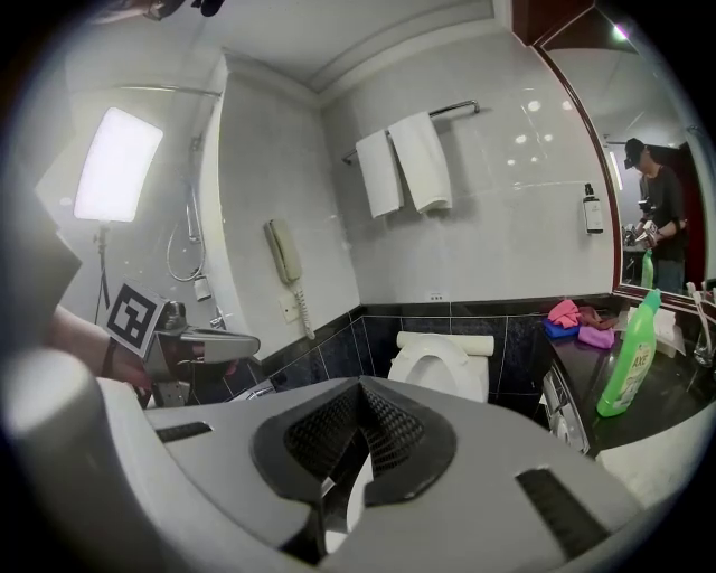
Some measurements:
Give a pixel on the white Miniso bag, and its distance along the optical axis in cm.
I can't tell, because I don't see any white Miniso bag.
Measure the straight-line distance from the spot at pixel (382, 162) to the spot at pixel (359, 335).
~82.9 centimetres
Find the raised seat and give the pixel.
(442, 364)
